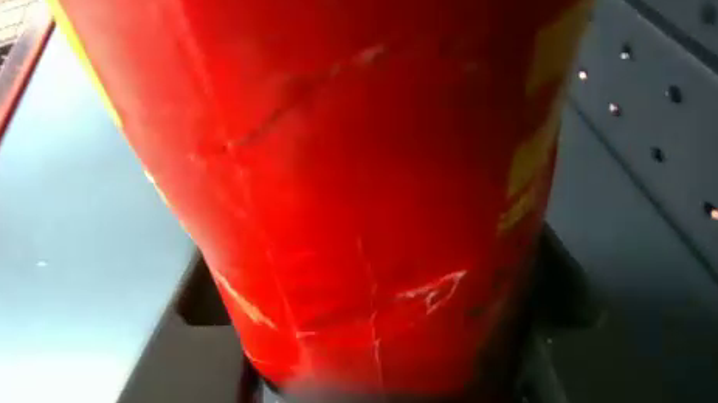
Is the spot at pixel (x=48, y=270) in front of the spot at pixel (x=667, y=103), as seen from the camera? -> Nope.
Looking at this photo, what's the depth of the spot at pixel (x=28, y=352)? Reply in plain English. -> The spot at pixel (x=28, y=352) sits 19.2 cm from the camera.
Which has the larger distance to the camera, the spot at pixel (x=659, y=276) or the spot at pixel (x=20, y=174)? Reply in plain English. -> Measured from the camera, the farther of the spot at pixel (x=659, y=276) and the spot at pixel (x=20, y=174) is the spot at pixel (x=20, y=174).
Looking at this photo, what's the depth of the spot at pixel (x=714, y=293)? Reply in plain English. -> The distance from the camera to the spot at pixel (x=714, y=293) is 15.3 cm.
